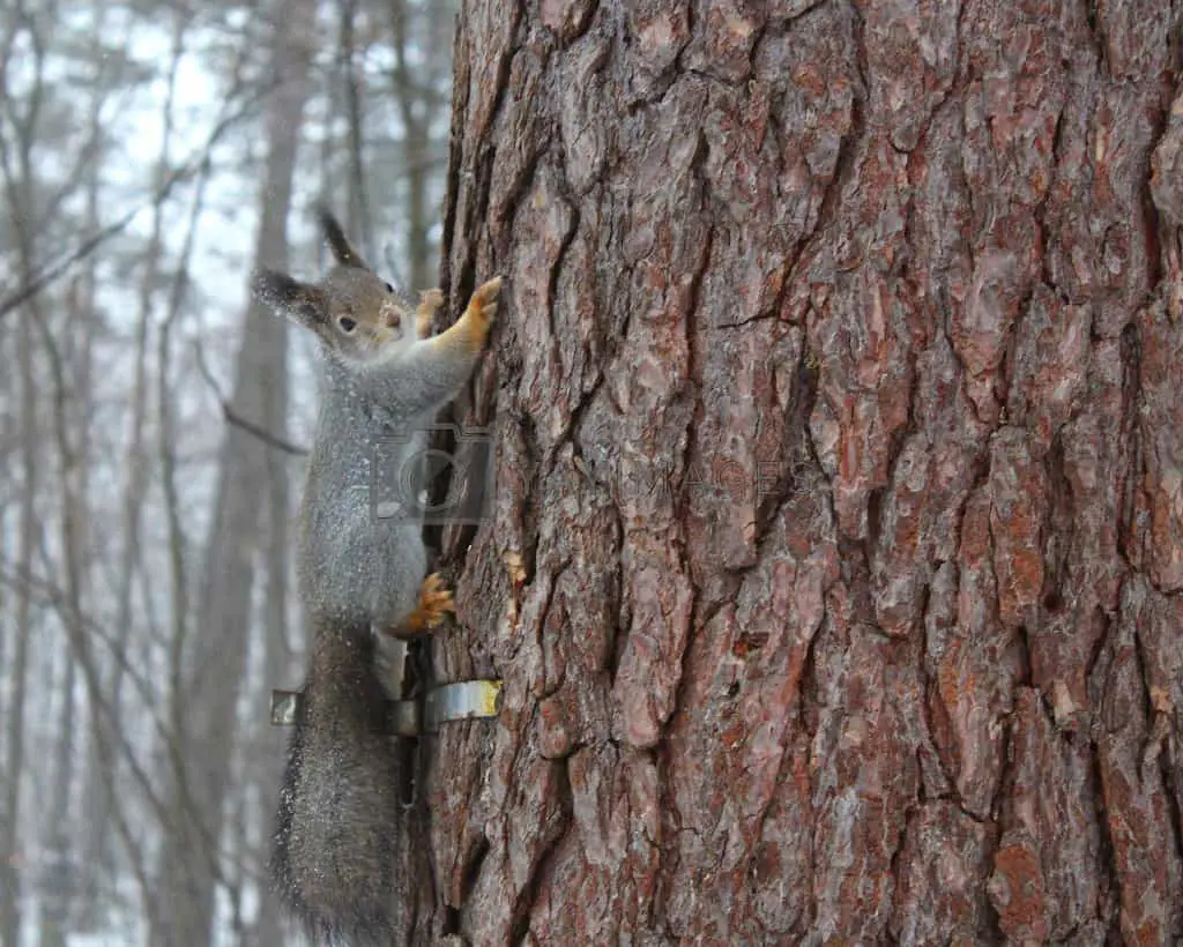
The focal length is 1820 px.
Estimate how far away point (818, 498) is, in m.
0.87
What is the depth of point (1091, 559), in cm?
86.3
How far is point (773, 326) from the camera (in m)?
0.88
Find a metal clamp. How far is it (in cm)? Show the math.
Position in the image: (410, 709)
Opposite edges: (272, 714), (498, 702)
Apparent span = √((498 - 272)² + (714 - 702)²) = 226 px
Physical span ≈ 12.5 cm
Distance from the camera = focal length × physical span / apparent span = 1820 × 12.5 / 226 = 100.7 cm
